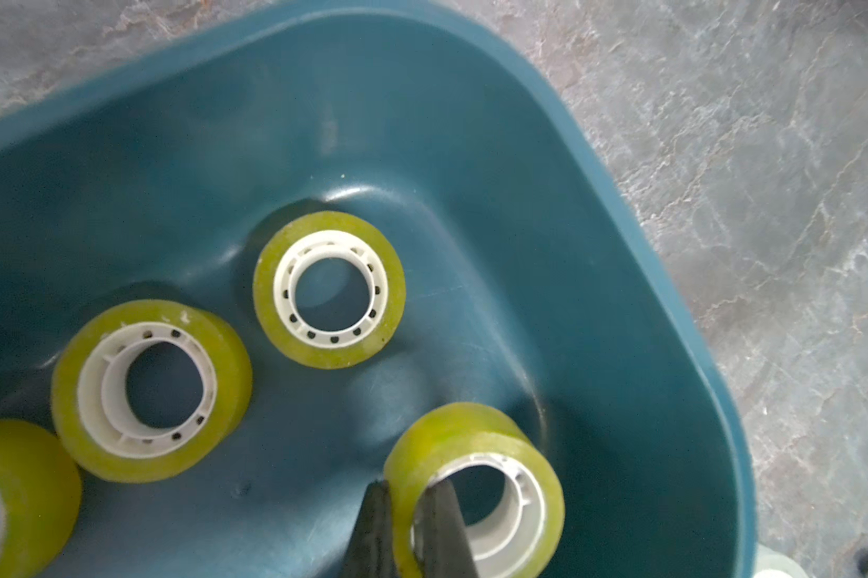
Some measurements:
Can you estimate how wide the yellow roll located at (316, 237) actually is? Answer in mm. Probably around 49 mm.
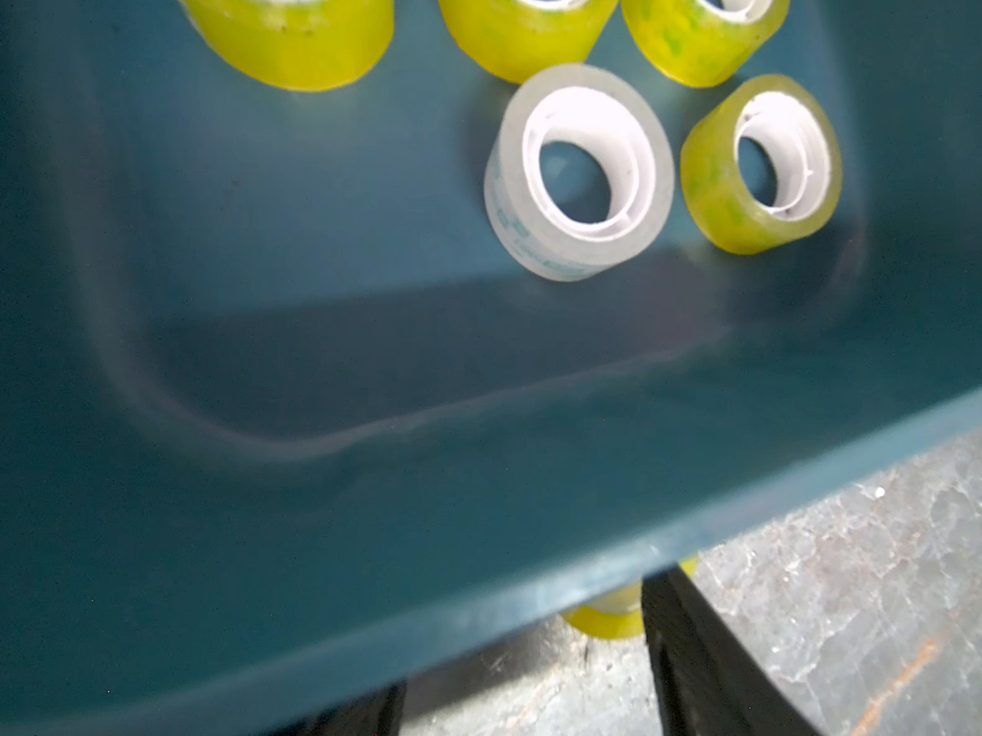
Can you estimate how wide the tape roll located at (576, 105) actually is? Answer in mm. Probably around 48 mm.
